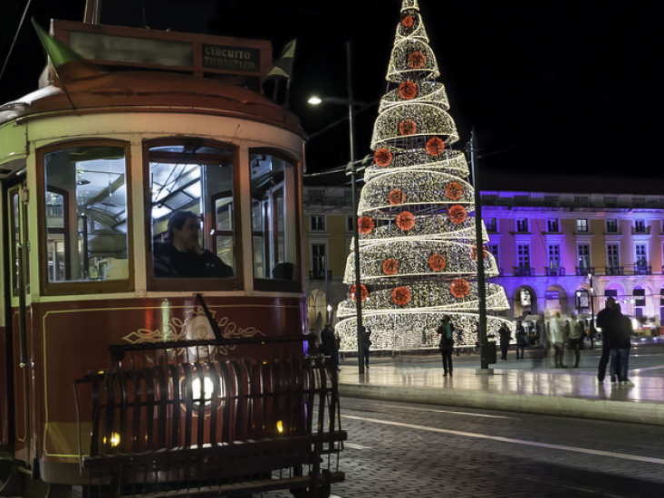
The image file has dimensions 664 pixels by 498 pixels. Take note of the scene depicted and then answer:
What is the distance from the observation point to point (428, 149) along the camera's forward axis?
31.4m

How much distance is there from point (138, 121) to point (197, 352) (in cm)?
168

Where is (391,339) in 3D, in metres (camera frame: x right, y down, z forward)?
(2.08, 3.13, 33.32)

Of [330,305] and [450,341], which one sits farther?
[330,305]

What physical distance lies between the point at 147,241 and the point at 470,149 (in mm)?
18756

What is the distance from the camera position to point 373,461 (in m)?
10.0

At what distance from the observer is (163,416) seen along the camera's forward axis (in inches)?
228

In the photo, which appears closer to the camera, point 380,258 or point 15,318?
point 15,318

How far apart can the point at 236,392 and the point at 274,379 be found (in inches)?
9.7

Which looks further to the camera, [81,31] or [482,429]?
[482,429]

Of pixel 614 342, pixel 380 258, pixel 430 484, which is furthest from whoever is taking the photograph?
pixel 380 258

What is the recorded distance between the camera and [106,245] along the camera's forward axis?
6.73 meters

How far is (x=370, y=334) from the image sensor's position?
3338cm

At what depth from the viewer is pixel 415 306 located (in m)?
32.8

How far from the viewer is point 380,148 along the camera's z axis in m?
32.6

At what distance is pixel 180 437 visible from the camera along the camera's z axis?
594 centimetres

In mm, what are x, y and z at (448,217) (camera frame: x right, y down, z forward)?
(4005, -1070, 32740)

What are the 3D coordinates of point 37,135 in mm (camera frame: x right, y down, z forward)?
(-2062, -797, 6819)

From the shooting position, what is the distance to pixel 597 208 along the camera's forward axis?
259 feet

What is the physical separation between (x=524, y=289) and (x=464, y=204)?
44286 millimetres

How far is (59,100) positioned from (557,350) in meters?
21.3

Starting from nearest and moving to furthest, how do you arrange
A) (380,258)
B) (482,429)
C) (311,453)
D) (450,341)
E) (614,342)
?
(311,453)
(482,429)
(614,342)
(450,341)
(380,258)

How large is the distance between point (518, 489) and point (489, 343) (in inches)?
631
